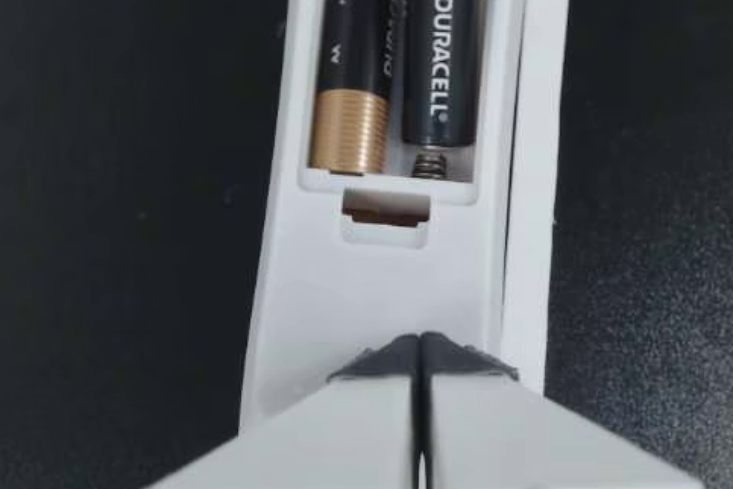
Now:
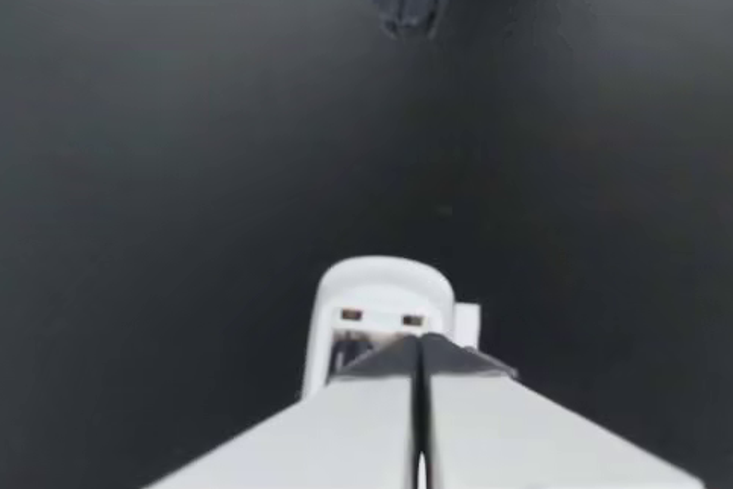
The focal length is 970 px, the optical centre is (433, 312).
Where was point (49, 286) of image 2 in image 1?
out of view
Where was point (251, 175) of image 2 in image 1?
out of view
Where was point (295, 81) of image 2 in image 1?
out of view
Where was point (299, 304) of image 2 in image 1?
out of view
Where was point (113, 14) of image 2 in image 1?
out of view
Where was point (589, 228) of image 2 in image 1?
out of view
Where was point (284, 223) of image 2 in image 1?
out of view
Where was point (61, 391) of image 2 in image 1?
out of view
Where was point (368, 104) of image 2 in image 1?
out of view
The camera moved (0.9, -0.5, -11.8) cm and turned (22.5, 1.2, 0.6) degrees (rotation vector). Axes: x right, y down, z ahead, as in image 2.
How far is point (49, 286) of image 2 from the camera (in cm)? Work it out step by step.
Match in image 1: out of view, so can't triangulate
Depth ≈ 34.7 cm
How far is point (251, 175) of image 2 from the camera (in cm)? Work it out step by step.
Match in image 1: out of view, so can't triangulate
Depth ≈ 37.2 cm
